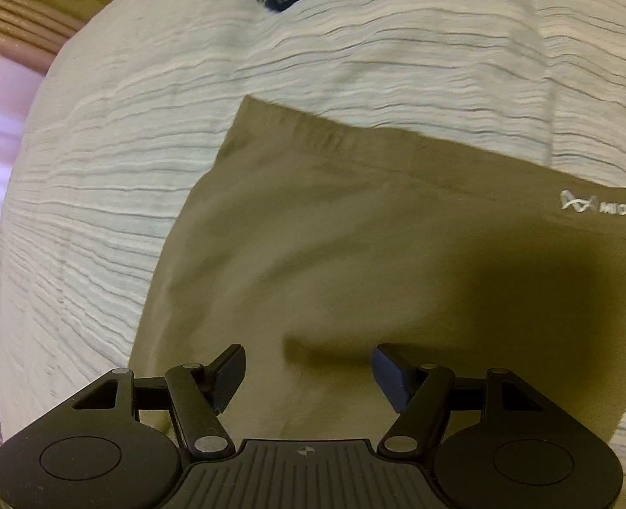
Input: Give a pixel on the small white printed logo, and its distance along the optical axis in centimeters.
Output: (575, 203), 12.9 centimeters
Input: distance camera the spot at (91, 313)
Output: ~31.5 centimeters.
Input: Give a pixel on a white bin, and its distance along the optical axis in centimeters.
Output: White bin not visible.
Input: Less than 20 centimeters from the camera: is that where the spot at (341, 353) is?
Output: Yes.
